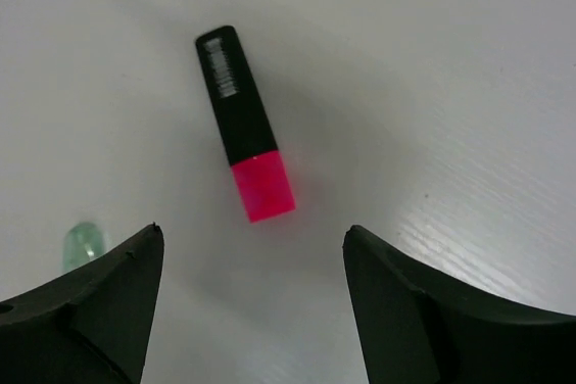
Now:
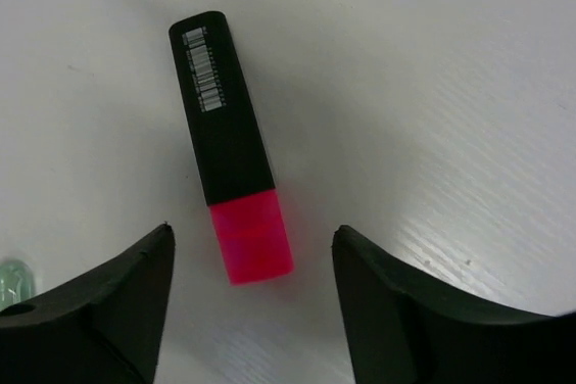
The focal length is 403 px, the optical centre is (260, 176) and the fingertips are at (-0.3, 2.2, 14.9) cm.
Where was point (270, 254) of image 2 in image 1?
[277, 197]
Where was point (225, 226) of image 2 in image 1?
[243, 179]
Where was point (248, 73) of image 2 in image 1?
[257, 76]
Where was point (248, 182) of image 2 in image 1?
[258, 147]
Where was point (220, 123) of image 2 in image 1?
[234, 105]
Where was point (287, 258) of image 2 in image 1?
[290, 198]
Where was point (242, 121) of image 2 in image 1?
[251, 104]
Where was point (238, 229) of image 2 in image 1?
[252, 181]
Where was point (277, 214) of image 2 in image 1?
[281, 169]
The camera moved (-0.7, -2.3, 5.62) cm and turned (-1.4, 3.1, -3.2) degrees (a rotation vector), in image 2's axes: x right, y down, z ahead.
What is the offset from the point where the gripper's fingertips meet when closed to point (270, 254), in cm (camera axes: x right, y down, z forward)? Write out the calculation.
In image 1: (277, 197)
Lens distortion: small
Corrected for the turn = (277, 197) rotated by (1.4, -3.1, 3.2) degrees = (254, 187)
Shift in y = 187 - 254 = -67 px
Pixels from centre = 187 - 176 = 11 px
Depth = (focal length × move down - pixels from centre × move ahead) / shift = (403 × (-2.3) - 11 × 5.62) / (-67) = (-926.9 - 61.82) / (-67) = -988.72 / (-67) = 14.8 cm
Right of the camera = (x - centre x) × depth / focal length = (270 - 260) × 14.8 / 403 = 0.4 cm
Down from the camera = (y - centre y) × depth / focal length = (254 - 176) × 14.8 / 403 = 2.9 cm
From the fingertips = (right, down, depth) - fingertips = (0.4, 2.9, 14.8) - (-0.3, 2.2, 14.9) = (0.7, 0.7, -0.1) cm
Between the fingers? yes
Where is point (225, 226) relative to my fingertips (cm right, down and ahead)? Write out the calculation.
In image 1: (243, 179)
Lens distortion: small
Corrected for the turn = (243, 179) rotated by (1.4, -3.1, 3.2) degrees = (221, 168)
Shift in y = 168 - 226 = -58 px
Pixels from centre = 168 - 176 = -8 px
Depth = (focal length × move down - pixels from centre × move ahead) / shift = (403 × (-2.3) - (-8) × 5.62) / (-58) = (-926.9 - (-44.96)) / (-58) = -881.94 / (-58) = 15.2 cm
Right of the camera = (x - centre x) × depth / focal length = (225 - 260) × 15.2 / 403 = -1.3 cm
Down from the camera = (y - centre y) × depth / focal length = (226 - 176) × 15.2 / 403 = 1.9 cm
From the fingertips = (right, down, depth) - fingertips = (-1.3, 1.9, 15.2) - (-0.3, 2.2, 14.9) = (-1.0, -0.3, 0.3) cm
Between the fingers? yes
